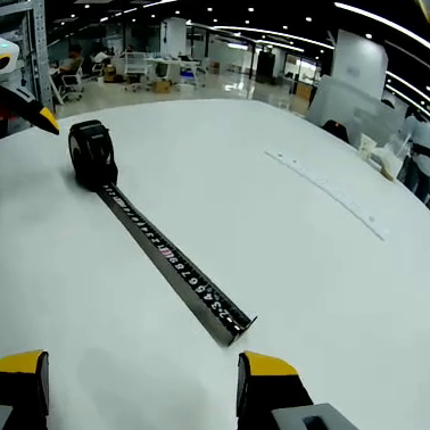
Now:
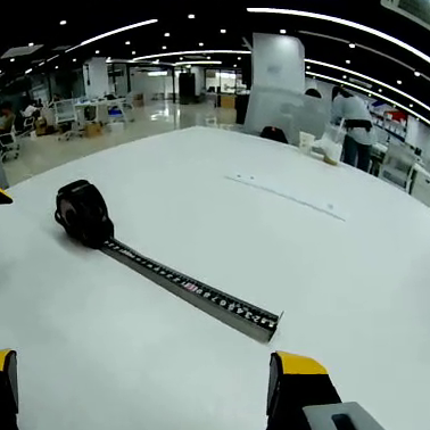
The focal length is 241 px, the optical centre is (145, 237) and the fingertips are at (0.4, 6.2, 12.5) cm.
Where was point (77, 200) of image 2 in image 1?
[84, 139]
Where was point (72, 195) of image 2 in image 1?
[79, 132]
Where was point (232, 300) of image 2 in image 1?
[205, 282]
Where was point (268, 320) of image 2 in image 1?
[236, 321]
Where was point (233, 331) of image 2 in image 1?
[193, 318]
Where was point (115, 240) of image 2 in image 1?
[115, 187]
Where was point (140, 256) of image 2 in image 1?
[131, 207]
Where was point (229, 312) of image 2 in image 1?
[195, 294]
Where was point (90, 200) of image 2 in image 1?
[96, 141]
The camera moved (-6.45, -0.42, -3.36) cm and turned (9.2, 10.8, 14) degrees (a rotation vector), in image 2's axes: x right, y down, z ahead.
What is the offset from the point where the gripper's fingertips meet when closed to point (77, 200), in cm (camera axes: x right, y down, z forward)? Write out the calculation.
Match in image 1: (84, 139)
Lens distortion: too large to triangulate
Depth by eye ≈ 31.1 cm
Right of the camera ≈ -9.0 cm
Down from the camera ≈ -4.9 cm
Offset = (right, down, depth) - fingertips = (-9.0, -4.9, 31.1) - (0.4, 6.2, 12.5) = (-9.4, -11.1, 18.6) cm
Is that point where the fingertips would close? no
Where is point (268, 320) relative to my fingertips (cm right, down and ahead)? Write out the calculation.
Match in image 1: (236, 321)
Lens distortion: too large to triangulate
Depth by eye ≈ 20.6 cm
Right of the camera ≈ 12.2 cm
Down from the camera ≈ 8.2 cm
Offset = (right, down, depth) - fingertips = (12.2, 8.2, 20.6) - (0.4, 6.2, 12.5) = (11.8, 2.0, 8.1) cm
Is that point where the fingertips would close? no
